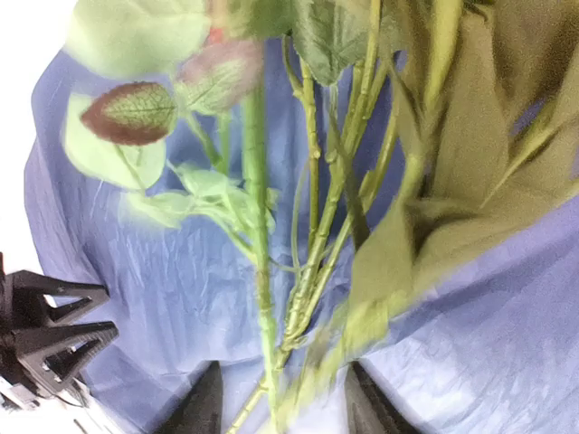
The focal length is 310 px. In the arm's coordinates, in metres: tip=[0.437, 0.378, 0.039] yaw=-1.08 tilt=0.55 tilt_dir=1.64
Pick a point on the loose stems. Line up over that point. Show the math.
Loose stems: pixel (312, 263)
Spot straight below the gripper: (330, 321)
Gap right in the image ≈ -0.008 m
Gap up in the image ≈ 0.025 m
Image right, in the arm's axes = (cos(yaw), sin(yaw)) = (cos(-1.08), sin(-1.08)) = (0.471, -0.882)
Image up, in the arm's axes = (-sin(yaw), cos(yaw)) = (0.882, 0.471)
Move = gap right · image right + gap up · image up = -0.008 · (0.471, -0.882) + 0.025 · (0.882, 0.471) = (0.018, 0.019) m
New position = tip + move = (0.437, 0.378) + (0.018, 0.019) = (0.455, 0.397) m
Distance to move = √(0.018² + 0.019²) = 0.026 m
Lined up before the move (within 0.02 m)? 0.026 ≥ 0.02, so no
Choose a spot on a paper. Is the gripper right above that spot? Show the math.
Paper: pixel (507, 344)
Spot straight below the gripper: (330, 321)
Gap right in the image ≈ 0.073 m
Gap up in the image ≈ 0.004 m
Image right, in the arm's axes = (cos(yaw), sin(yaw)) = (cos(-1.08), sin(-1.08)) = (0.471, -0.882)
Image up, in the arm's axes = (-sin(yaw), cos(yaw)) = (0.882, 0.471)
Move = gap right · image right + gap up · image up = 0.073 · (0.471, -0.882) + 0.004 · (0.882, 0.471) = (0.038, -0.063) m
New position = tip + move = (0.437, 0.378) + (0.038, -0.063) = (0.475, 0.315) m
Distance to move = √(0.038² + (-0.063)²) = 0.074 m
Lined up (within 0.02 m)? 0.074 ≥ 0.02, so no
